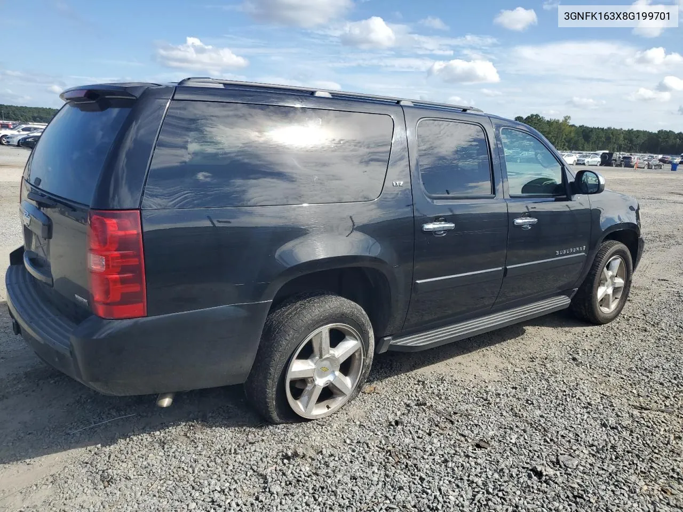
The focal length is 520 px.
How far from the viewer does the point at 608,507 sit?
2.42m

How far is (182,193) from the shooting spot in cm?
246

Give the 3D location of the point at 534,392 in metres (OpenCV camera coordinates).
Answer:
(1.31, 0.92, 3.53)

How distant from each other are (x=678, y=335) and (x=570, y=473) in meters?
2.75

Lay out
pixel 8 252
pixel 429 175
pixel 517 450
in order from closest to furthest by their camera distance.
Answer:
pixel 517 450 → pixel 429 175 → pixel 8 252

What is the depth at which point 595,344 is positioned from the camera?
14.7 ft

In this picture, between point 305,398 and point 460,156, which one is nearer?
point 305,398

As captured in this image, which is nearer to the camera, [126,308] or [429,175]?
[126,308]

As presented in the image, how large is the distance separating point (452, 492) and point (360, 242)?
1.37 meters

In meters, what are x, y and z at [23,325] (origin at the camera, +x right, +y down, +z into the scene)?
(-1.74, 0.38, 2.85)

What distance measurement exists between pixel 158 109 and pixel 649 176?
4292 cm

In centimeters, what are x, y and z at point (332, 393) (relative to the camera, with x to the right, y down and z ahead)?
(-5, 84, 320)

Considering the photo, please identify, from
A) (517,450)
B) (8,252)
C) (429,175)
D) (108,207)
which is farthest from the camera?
(8,252)

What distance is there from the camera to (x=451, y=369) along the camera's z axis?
153 inches

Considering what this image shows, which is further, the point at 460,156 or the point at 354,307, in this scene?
the point at 460,156

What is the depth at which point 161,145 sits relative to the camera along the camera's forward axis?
246cm

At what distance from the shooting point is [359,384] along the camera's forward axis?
10.9 feet

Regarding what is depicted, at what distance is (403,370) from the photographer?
3.85 metres

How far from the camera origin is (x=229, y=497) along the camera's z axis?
2.40m

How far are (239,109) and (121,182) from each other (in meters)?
0.71

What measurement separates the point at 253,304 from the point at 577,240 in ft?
10.1

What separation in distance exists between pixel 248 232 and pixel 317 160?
0.62m

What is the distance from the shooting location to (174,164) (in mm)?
2473
